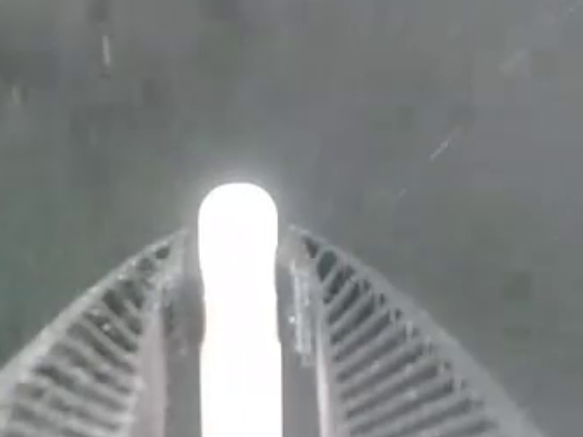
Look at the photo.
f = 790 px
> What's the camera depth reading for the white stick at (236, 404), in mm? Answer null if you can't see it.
About 141 mm.
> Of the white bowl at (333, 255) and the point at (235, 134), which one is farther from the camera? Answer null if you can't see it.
null
